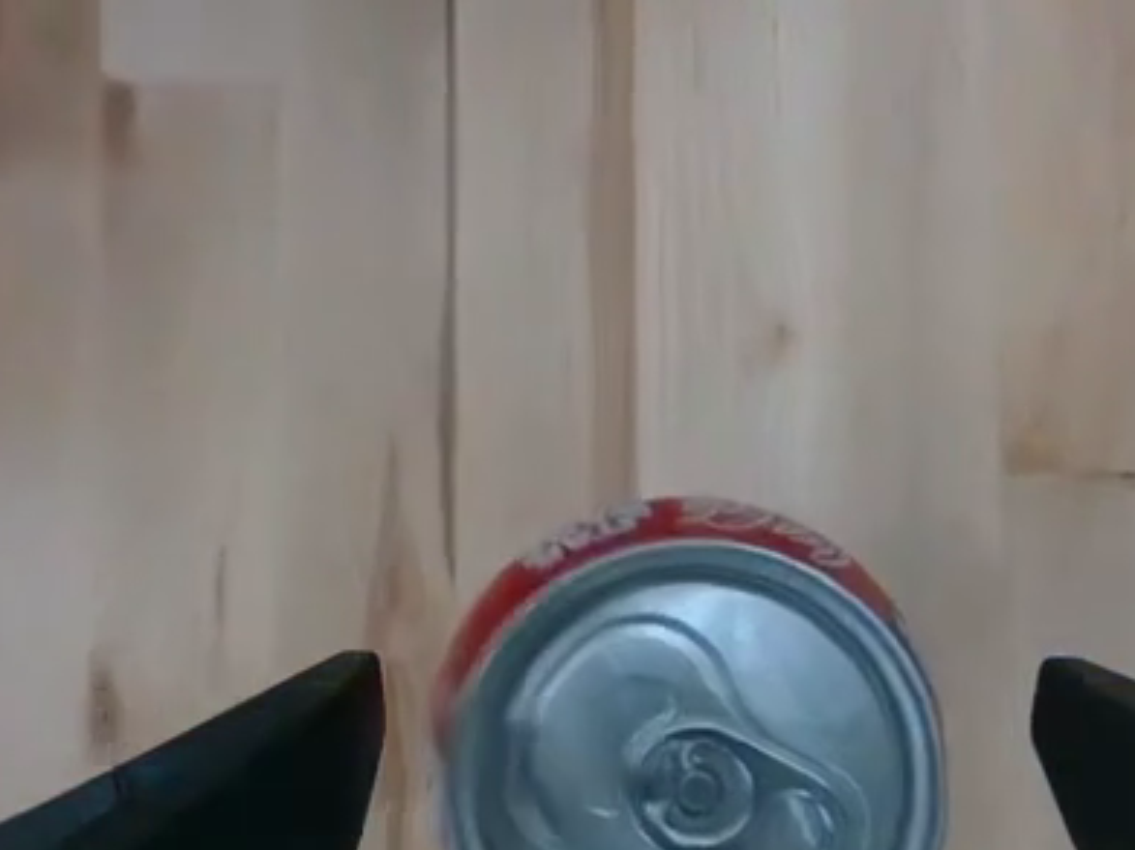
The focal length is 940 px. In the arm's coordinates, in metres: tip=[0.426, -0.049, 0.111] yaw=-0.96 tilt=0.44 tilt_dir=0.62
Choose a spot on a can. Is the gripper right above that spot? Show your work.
Can: at (686, 723)
Spot straight below the gripper: (714, 696)
Gap right in the image ≈ -0.004 m
Gap up in the image ≈ -0.001 m
Image right, in the arm's axes = (cos(yaw), sin(yaw)) = (cos(-0.96), sin(-0.96)) = (0.574, -0.819)
Image up, in the arm's axes = (-sin(yaw), cos(yaw)) = (0.819, 0.574)
Move = gap right × image right + gap up × image up = -0.004 × (0.574, -0.819) + (-0.001) × (0.819, 0.574) = (-0.003, 0.003) m
New position = tip + move = (0.426, -0.049) + (-0.003, 0.003) = (0.423, -0.046) m
Distance to move = √((-0.003)² + 0.003²) = 0.004 m
Lined up (within 0.02 m)? 0.004 < 0.02, so yes
